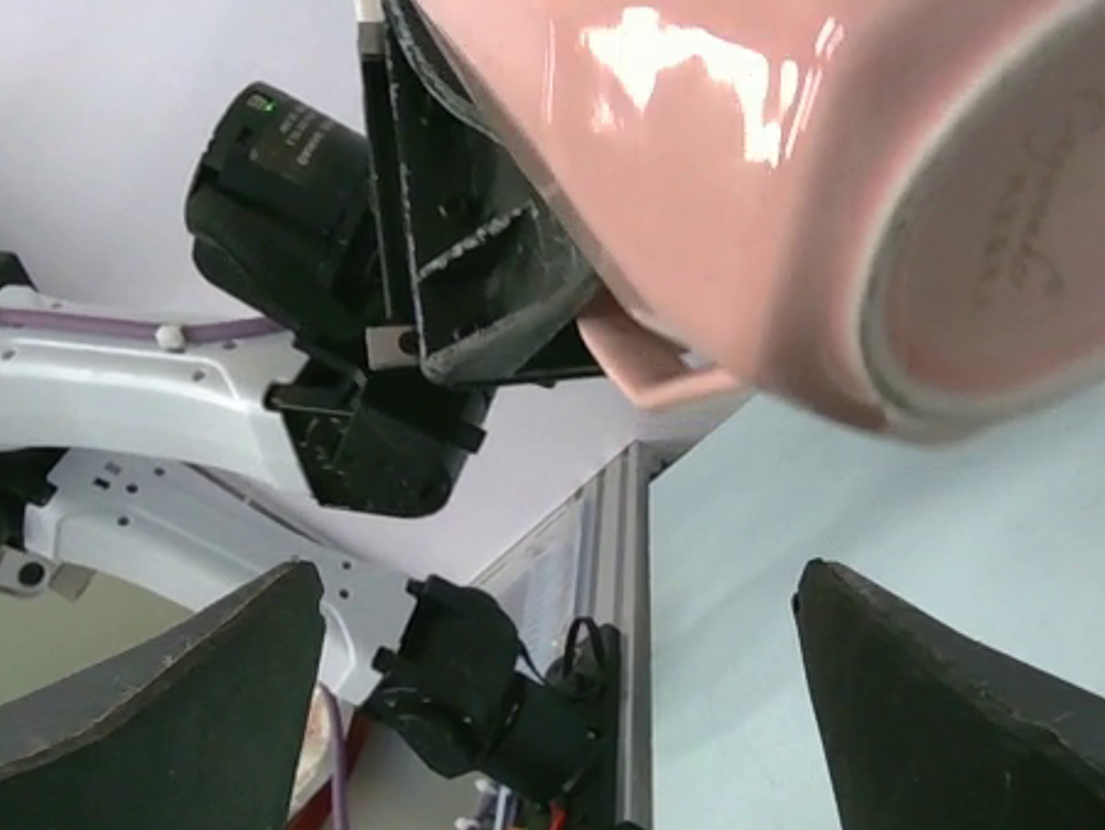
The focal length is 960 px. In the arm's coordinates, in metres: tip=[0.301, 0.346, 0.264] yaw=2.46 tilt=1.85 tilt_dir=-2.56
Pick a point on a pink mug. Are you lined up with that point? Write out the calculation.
Pink mug: at (895, 146)
Going straight down, the gripper lands: below the picture
Gap right in the picture ≈ 0.071 m
Gap up in the picture ≈ -0.049 m, after correcting for the viewing angle (in raw pixels, the point is above the landing spot)
Picture right, in the arm's axes = (cos(yaw), sin(yaw)) = (cos(2.46), sin(2.46)) = (-0.777, 0.630)
Picture up, in the arm's axes = (-sin(yaw), cos(yaw)) = (-0.630, -0.777)
Move = gap right × picture right + gap up × picture up = 0.071 × (-0.777, 0.630) + (-0.049) × (-0.630, -0.777) = (-0.024, 0.083) m
New position = tip + move = (0.301, 0.346) + (-0.024, 0.083) = (0.277, 0.429) m
Distance to move = √((-0.024)² + 0.083²) = 0.086 m
Lined up (within 0.02 m)? 0.086 ≥ 0.02, so no
